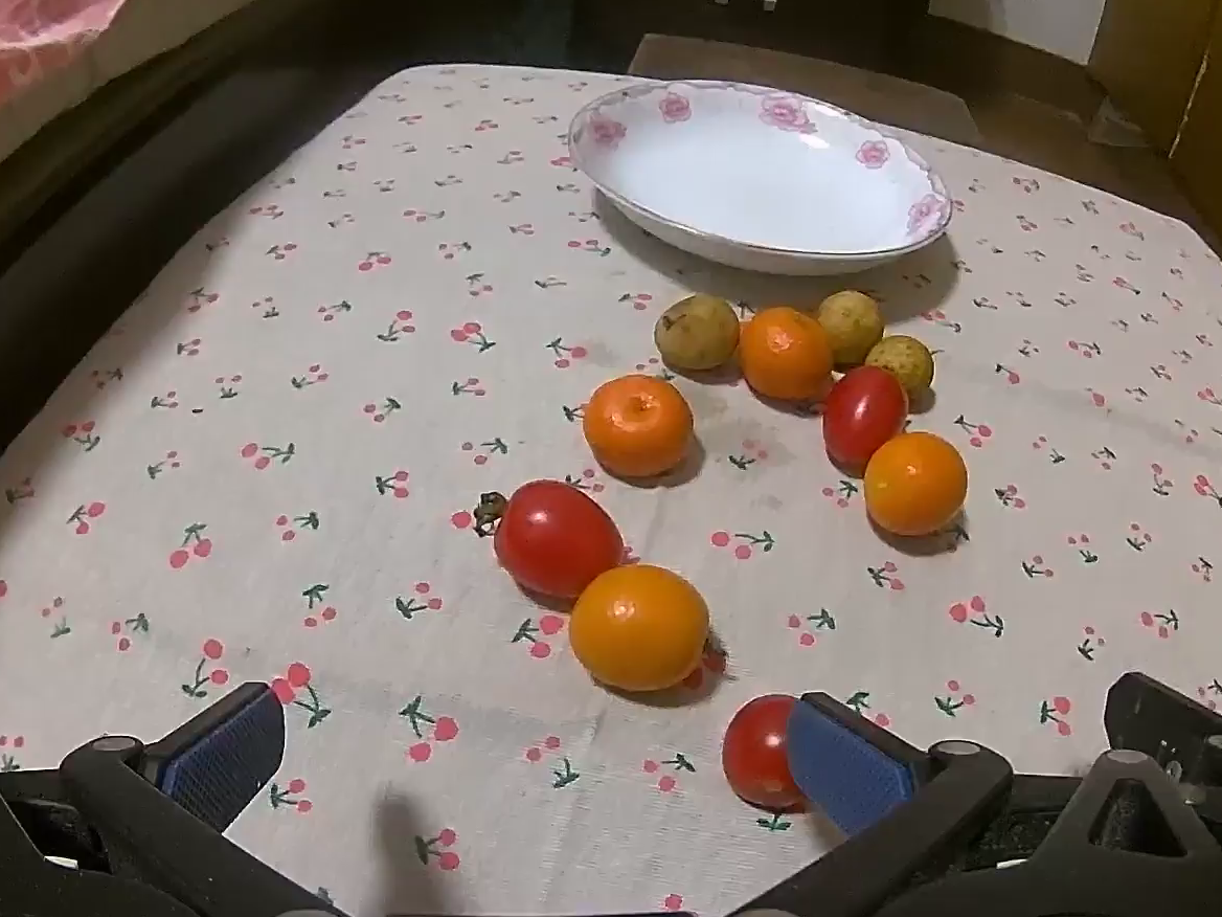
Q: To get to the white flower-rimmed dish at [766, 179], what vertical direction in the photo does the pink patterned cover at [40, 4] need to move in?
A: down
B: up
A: A
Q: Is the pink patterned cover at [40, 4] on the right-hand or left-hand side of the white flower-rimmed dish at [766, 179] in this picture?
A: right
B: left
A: B
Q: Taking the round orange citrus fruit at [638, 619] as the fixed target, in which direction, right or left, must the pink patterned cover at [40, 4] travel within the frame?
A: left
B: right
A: B
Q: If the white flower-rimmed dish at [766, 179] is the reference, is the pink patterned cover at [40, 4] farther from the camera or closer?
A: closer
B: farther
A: A
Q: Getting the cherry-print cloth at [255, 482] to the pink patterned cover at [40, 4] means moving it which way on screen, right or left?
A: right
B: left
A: B
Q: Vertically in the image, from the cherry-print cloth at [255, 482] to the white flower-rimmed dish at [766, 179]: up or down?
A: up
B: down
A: A
